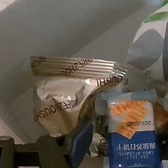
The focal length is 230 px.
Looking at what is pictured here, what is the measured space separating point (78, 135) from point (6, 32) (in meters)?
0.12

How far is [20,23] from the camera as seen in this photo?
188 millimetres

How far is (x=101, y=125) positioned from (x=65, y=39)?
9.8cm

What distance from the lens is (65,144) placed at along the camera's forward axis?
99 mm

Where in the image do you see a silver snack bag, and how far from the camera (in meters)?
[67, 91], 0.182 meters

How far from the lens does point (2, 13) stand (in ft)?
0.56

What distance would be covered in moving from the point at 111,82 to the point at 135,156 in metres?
0.06

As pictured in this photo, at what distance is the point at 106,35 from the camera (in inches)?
10.74

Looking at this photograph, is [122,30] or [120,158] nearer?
[120,158]

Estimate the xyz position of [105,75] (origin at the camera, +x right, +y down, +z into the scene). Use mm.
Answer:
(16, -6, 174)

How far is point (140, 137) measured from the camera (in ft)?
0.58

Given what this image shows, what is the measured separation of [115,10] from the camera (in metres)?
0.26

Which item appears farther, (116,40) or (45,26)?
(116,40)

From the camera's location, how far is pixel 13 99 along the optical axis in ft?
0.82

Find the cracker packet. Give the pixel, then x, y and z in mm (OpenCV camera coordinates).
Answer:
(132, 140), at (36, 45, 176)

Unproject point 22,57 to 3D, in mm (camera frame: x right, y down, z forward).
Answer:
(-60, -24, 216)

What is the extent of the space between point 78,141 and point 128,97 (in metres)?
0.11

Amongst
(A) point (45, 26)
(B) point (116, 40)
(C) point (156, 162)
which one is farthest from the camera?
(B) point (116, 40)

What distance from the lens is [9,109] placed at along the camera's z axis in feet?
0.81

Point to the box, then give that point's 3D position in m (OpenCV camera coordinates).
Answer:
[63, 10], at (-0.020, -0.068, 0.210)
